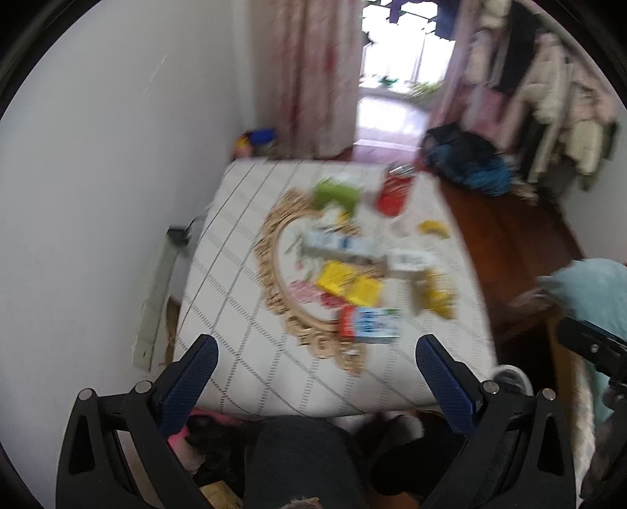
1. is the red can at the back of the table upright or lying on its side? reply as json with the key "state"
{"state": "upright"}
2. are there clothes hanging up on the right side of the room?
yes, there are
3. How far off is the yellow box near [345, 283] from the spot at pixel [220, 82] (millimetres)? Leave out the unit.
1086
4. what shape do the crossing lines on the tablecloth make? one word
diamonds
